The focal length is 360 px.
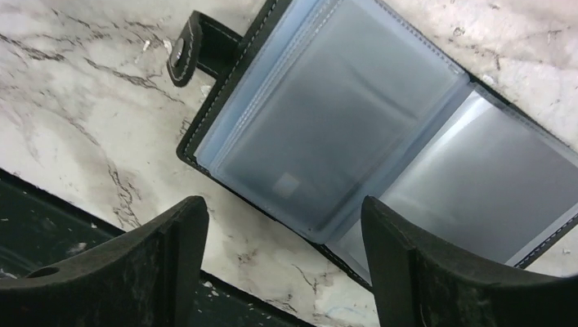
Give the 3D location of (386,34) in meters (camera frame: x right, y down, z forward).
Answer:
(0.039, -0.051, 0.140)

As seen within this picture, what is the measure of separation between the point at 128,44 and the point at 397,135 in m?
0.12

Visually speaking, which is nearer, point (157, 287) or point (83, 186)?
point (157, 287)

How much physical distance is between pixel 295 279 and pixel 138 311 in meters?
0.11

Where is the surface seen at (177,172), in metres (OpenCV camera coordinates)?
(-0.054, 0.004, 0.172)

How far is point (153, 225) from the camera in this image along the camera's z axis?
0.360 feet

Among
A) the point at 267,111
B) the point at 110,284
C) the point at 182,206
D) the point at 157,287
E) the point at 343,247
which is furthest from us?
the point at 343,247

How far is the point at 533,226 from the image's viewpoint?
16.0 centimetres

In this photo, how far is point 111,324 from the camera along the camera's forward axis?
0.07 metres

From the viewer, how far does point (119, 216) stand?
0.18 metres

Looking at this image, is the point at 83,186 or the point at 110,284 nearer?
the point at 110,284

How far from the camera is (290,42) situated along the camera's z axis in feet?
0.47

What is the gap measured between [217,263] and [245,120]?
0.272ft

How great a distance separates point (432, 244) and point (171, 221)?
0.255 ft

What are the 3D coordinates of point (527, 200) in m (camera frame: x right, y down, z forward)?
(0.107, 0.017, 0.156)

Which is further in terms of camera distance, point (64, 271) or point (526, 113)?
point (526, 113)

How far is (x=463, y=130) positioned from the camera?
149mm

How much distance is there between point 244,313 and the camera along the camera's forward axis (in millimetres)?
199

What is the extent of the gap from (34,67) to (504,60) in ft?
0.67

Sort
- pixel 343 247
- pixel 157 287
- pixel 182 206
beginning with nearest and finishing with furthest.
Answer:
pixel 157 287
pixel 182 206
pixel 343 247

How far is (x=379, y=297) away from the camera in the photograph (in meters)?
0.12

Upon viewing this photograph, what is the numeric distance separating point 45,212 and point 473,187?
21.7 cm

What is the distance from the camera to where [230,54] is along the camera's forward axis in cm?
14.8
